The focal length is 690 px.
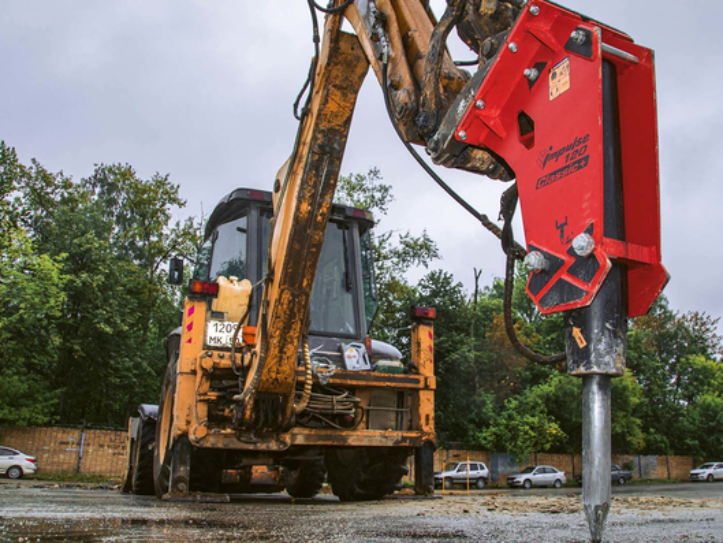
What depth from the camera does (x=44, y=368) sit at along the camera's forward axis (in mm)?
28700

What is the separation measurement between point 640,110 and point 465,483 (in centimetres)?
2577

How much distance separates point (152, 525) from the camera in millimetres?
4204

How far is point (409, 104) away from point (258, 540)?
234 cm

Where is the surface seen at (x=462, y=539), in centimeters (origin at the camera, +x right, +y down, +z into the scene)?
(55, 144, 372)

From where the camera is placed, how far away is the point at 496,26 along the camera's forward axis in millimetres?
3225

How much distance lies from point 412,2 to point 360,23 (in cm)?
63

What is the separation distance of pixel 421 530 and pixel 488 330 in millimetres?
30781

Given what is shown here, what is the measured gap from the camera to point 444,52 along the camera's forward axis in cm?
353

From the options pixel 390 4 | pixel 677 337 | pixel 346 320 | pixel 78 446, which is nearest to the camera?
pixel 390 4

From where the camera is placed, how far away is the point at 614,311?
2294 millimetres

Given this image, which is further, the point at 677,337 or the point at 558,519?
the point at 677,337

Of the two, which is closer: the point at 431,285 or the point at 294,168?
the point at 294,168

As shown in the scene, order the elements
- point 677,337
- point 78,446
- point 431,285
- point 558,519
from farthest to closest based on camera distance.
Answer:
point 677,337
point 431,285
point 78,446
point 558,519

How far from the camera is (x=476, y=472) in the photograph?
27088mm

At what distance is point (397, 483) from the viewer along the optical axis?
23.6 ft

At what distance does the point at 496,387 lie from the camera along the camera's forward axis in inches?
1261

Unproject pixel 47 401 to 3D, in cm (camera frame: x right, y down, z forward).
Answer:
(-1145, 475, 2621)

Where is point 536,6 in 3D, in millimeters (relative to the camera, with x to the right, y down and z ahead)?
(706, -1070, 2762)

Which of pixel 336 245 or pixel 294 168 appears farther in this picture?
pixel 336 245

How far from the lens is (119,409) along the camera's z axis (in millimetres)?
30070

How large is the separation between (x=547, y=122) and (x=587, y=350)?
3.09 feet

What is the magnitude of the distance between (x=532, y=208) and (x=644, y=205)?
409mm
